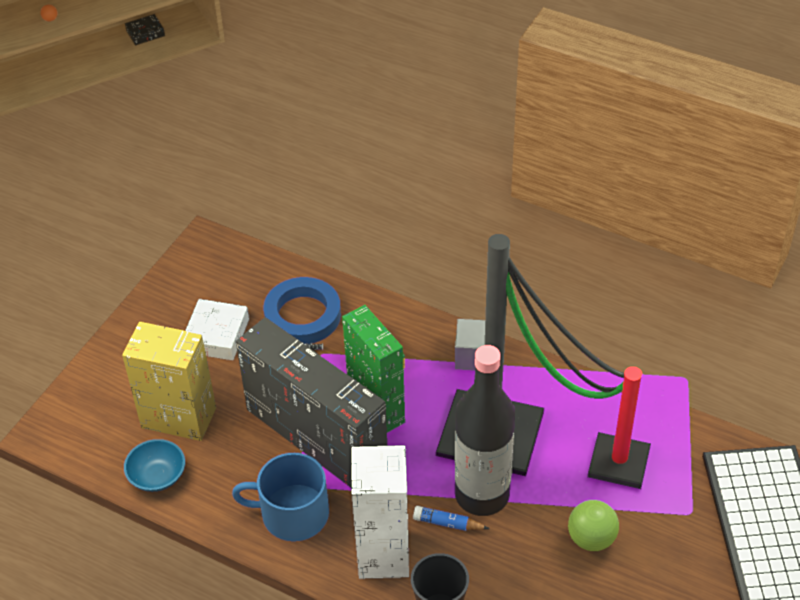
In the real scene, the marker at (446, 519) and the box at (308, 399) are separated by 0.25 metres, point to point.
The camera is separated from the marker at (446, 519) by 1.96 metres.
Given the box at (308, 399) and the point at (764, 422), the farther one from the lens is the point at (764, 422).
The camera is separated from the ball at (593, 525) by 1.90 metres.
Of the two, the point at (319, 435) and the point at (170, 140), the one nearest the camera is the point at (319, 435).
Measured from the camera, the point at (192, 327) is 2.17 metres away.
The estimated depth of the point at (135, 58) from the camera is 3.95 metres.
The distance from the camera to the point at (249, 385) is 2.05 metres.
